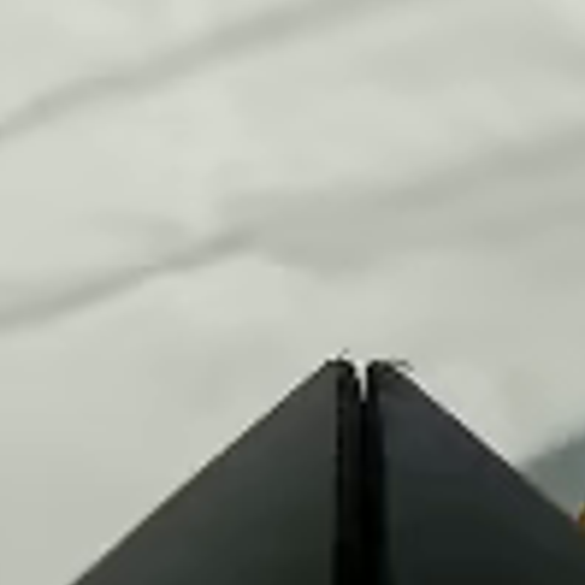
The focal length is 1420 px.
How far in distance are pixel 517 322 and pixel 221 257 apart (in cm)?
8.3

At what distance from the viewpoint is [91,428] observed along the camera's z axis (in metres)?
0.33

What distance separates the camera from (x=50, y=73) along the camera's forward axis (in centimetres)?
33.4

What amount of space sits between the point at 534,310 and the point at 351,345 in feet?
0.18

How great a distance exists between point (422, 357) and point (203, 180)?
0.07 m

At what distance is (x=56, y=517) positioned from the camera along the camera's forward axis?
1.044 feet

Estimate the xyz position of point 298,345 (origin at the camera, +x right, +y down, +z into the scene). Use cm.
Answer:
(0.2, 1.3, 35.0)

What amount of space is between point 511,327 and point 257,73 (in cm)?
9.4

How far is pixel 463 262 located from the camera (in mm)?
371

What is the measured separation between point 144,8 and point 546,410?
0.481 ft

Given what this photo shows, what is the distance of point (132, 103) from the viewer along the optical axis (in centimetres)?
34.2

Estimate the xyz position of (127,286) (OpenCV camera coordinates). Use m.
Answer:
(-0.038, -0.001, 0.335)

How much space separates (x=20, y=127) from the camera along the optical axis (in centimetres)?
32.9

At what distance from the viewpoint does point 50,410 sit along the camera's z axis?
1.057ft

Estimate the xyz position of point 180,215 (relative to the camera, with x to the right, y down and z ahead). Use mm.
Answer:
(-27, -19, 343)

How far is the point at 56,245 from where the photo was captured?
0.33m

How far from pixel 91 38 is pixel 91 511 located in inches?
4.36

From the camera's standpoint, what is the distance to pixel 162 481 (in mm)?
329
